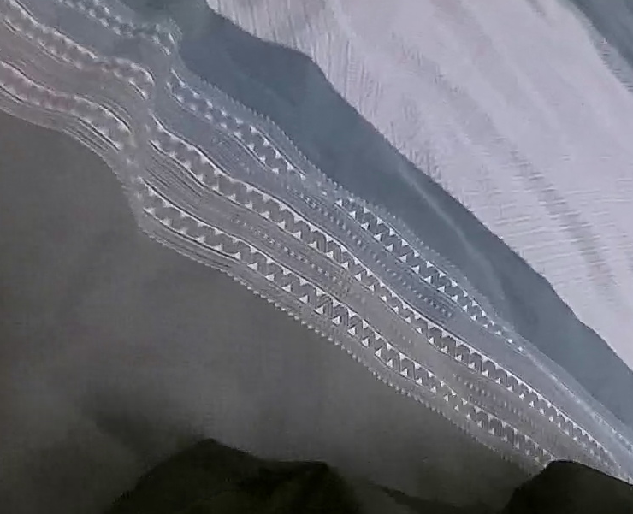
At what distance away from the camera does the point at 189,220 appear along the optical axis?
0.190 metres

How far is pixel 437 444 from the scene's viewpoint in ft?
0.675

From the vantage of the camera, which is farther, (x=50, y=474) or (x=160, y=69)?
(x=160, y=69)

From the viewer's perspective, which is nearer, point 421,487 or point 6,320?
point 6,320

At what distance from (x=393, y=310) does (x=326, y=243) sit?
4.0 centimetres

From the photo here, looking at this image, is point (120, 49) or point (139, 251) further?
point (120, 49)

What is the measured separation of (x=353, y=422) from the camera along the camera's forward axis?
192 millimetres

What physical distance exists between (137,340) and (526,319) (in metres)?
0.190

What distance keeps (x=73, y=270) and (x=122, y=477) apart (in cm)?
6.8

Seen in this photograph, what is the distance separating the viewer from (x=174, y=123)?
20.1 cm

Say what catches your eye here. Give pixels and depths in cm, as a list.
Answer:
- bed [508, 101]: 31.2 cm

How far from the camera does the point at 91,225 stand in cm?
17.2

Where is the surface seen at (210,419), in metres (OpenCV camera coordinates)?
(-0.036, 0.051, 0.167)

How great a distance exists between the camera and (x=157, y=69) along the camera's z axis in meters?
0.204

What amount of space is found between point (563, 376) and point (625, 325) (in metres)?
0.090

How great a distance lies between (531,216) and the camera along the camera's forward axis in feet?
0.935

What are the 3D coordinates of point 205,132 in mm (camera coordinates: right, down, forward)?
(-45, -51, 206)

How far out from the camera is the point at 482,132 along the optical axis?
28.7cm
